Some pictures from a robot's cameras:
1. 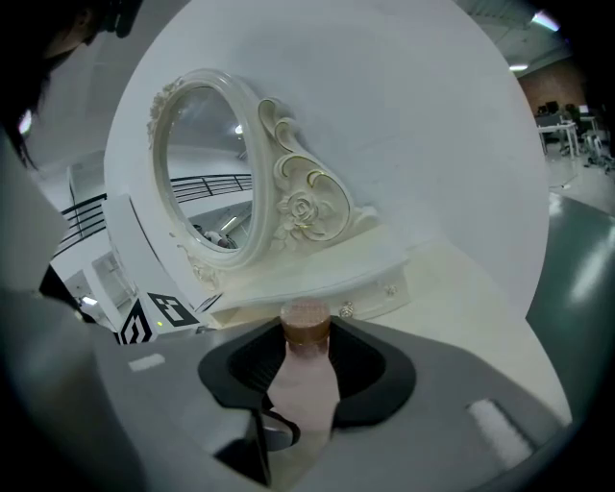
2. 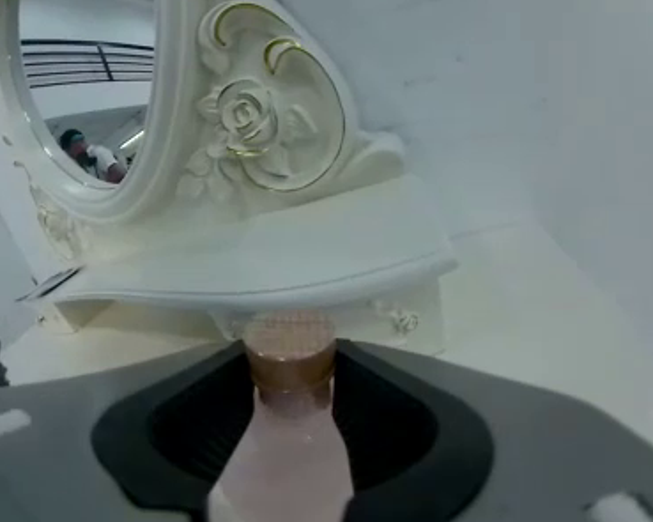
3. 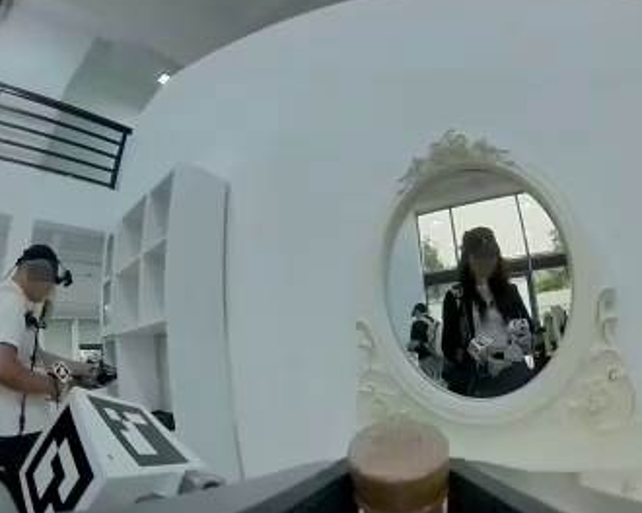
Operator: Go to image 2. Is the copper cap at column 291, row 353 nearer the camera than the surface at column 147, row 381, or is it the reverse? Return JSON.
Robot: {"result": "surface at column 147, row 381"}
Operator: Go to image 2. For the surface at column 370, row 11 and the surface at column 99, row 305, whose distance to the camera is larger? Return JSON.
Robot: {"result": "surface at column 99, row 305"}
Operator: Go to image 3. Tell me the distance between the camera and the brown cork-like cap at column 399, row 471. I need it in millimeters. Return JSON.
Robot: {"result_mm": 75}
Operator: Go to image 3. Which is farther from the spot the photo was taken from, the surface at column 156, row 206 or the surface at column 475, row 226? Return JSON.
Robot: {"result": "surface at column 156, row 206"}
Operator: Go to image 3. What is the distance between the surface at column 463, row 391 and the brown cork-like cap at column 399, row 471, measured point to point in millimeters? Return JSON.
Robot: {"result_mm": 607}
